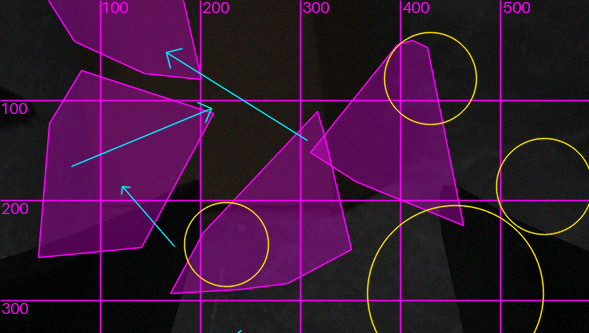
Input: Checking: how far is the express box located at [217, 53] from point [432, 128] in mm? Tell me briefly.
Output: About 119 mm.
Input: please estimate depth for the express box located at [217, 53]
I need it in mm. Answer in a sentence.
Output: I'd say 222 mm.
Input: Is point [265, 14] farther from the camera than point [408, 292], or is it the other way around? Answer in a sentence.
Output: Point [408, 292] is more distant.
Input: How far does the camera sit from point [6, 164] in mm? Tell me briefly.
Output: Close to 504 mm.
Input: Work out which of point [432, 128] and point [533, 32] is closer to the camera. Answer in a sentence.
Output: Pretty sure it's point [533, 32].
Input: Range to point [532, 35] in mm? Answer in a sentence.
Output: It's about 189 mm away.
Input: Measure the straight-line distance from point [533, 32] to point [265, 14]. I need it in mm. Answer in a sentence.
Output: I'd say 127 mm.
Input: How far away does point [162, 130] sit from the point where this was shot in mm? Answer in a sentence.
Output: That's 253 mm.
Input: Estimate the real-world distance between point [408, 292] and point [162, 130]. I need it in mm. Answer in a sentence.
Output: I get 169 mm.
